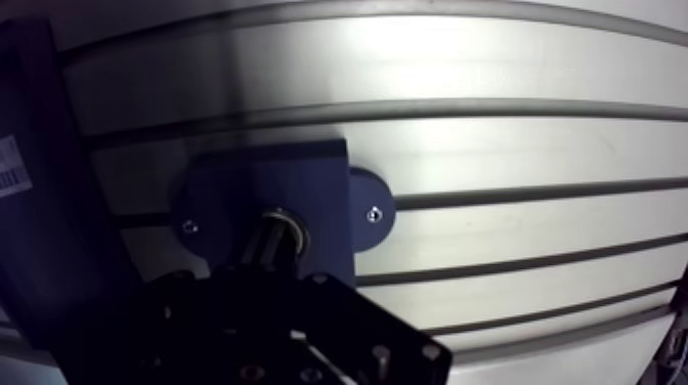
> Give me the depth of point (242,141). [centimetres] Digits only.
19
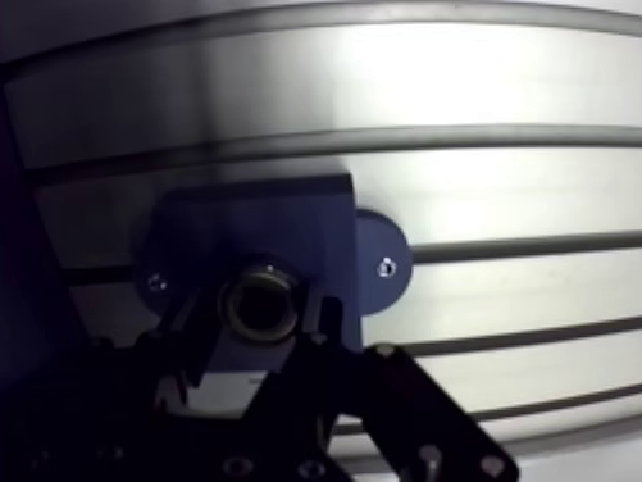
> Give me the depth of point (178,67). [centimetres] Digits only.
18
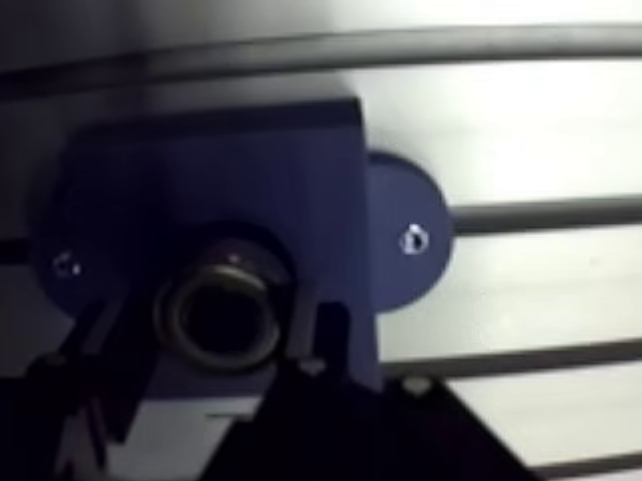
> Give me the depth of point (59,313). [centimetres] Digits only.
23
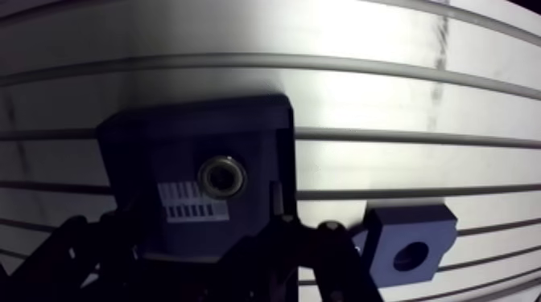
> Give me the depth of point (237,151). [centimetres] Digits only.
21
